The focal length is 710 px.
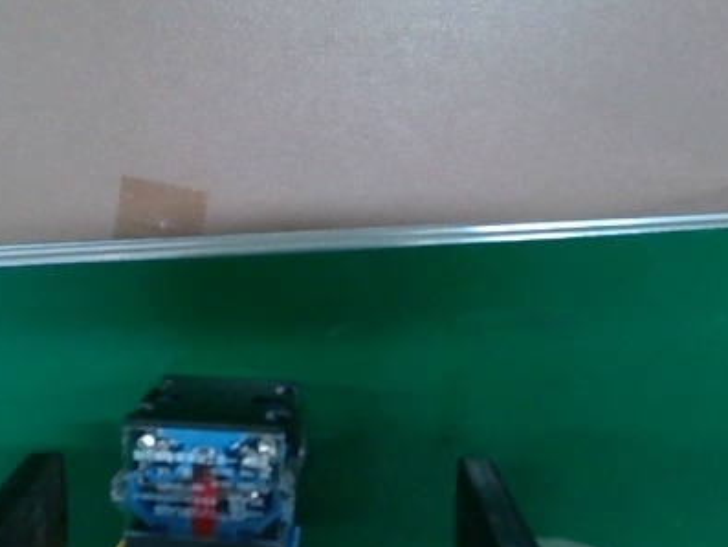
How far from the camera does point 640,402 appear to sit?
0.545 feet

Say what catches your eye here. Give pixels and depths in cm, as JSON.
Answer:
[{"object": "button", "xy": [204, 492], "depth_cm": 14.2}]

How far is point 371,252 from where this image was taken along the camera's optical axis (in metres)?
0.160

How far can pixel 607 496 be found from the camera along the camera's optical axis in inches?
6.71

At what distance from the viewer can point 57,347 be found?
0.165 m

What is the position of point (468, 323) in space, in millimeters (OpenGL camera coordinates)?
(23, -11, -163)

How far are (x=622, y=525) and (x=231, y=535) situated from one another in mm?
90

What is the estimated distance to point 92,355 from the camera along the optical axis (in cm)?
16.6

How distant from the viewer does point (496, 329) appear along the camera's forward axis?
16.3 cm

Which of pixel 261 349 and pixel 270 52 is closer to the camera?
pixel 261 349

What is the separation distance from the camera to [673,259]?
16.0 cm

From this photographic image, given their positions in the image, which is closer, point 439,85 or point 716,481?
point 716,481

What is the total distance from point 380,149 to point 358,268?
0.073m

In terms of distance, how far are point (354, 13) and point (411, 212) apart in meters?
0.064

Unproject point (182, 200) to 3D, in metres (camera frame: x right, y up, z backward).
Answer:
(-0.059, 0.024, -0.227)

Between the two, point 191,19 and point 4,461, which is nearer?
point 4,461

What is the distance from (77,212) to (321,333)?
0.112 m

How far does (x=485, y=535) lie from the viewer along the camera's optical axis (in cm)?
12.9
